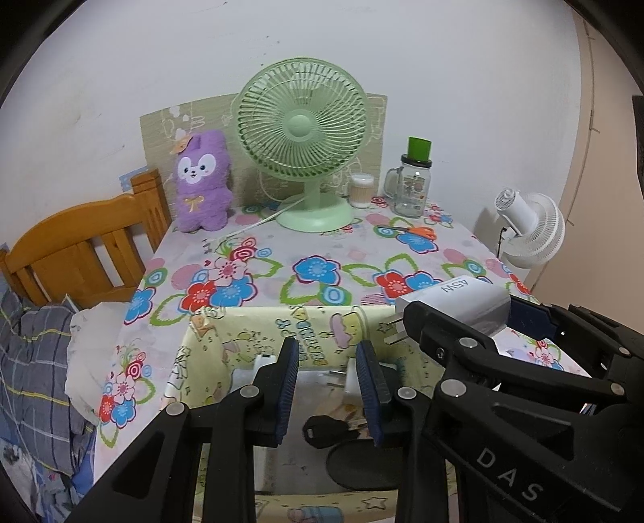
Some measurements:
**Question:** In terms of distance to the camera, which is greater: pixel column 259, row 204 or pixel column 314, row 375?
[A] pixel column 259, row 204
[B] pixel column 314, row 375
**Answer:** A

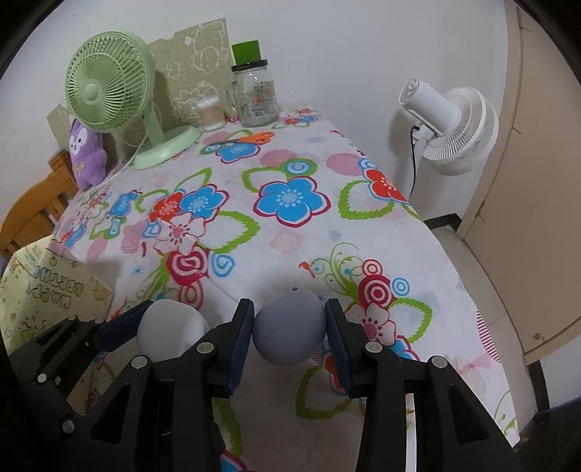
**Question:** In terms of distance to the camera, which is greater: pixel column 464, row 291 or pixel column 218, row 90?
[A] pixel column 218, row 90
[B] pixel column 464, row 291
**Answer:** A

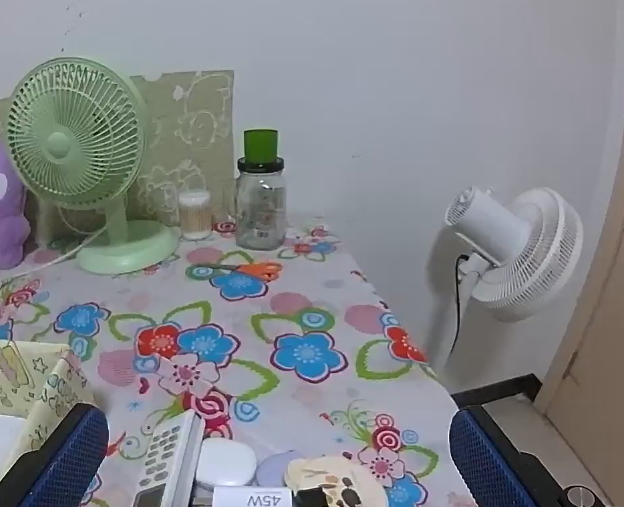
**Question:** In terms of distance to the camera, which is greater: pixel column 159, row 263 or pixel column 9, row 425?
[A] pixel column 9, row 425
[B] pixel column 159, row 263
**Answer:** B

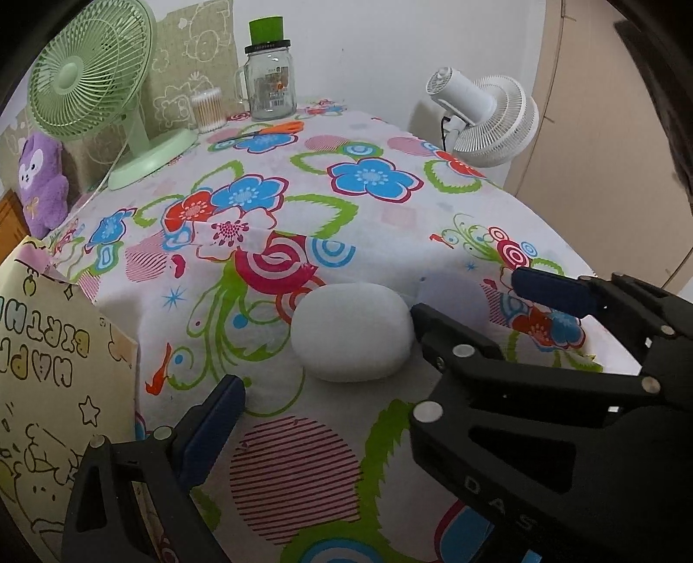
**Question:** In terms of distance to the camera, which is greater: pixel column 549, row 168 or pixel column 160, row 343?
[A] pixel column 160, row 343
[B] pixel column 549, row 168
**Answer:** B

